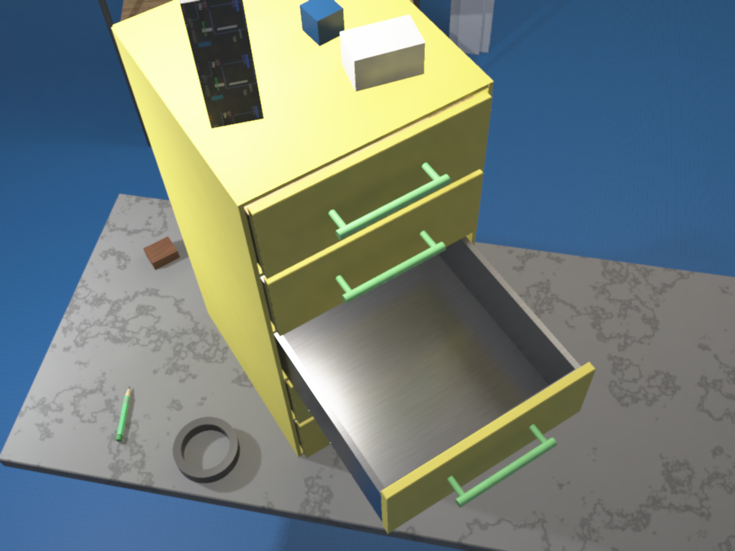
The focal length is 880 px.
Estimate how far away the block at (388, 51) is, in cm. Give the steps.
Actual span: about 9.1 cm
Edge pixels: (342, 63), (424, 42)
Span in pixels = sqrt((424 - 342)^2 + (63 - 42)^2) = 85 px
Distance = focal length * actual span / span in pixels = 880 * 9.1 / 85 = 94.2 cm
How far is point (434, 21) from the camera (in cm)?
287.1
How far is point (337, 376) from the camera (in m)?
1.171
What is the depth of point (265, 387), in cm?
133.5
